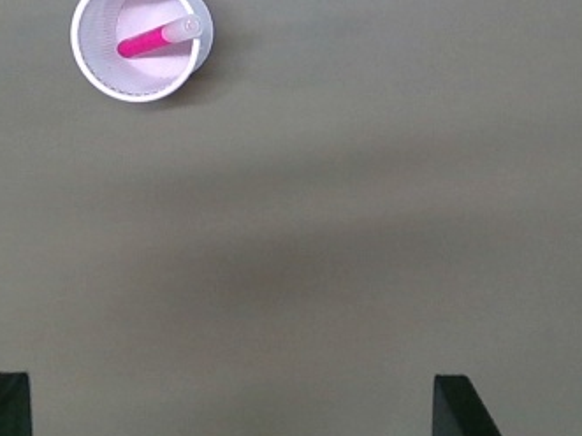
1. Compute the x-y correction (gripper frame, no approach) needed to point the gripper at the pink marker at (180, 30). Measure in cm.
5.7 centimeters left, 10.3 centimeters up.
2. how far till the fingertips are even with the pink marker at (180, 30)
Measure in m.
0.310 meters.
